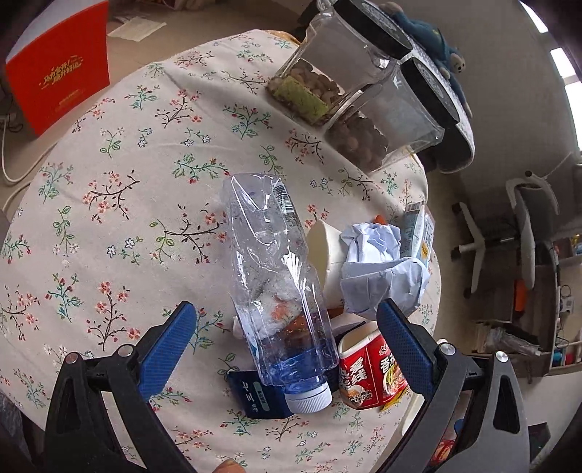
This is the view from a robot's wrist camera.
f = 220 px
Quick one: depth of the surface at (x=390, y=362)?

168 mm

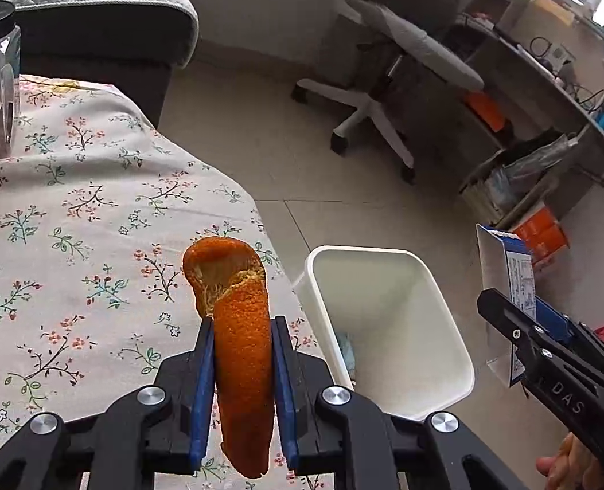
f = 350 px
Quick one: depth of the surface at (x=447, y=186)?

1532 mm

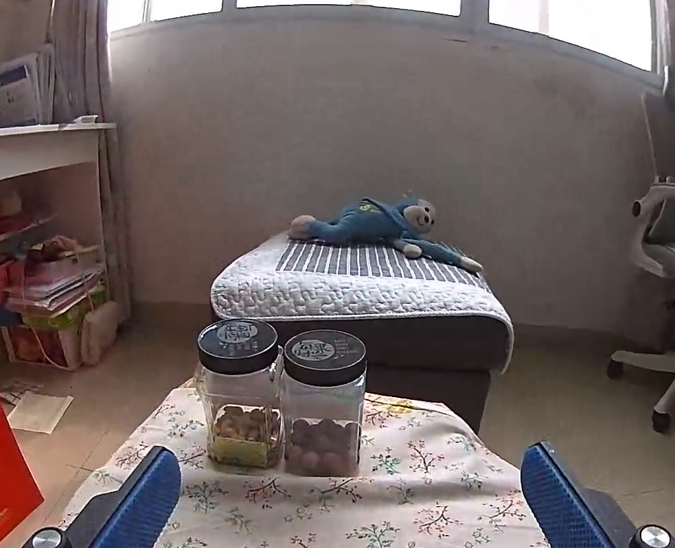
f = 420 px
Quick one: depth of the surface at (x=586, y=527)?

69 mm

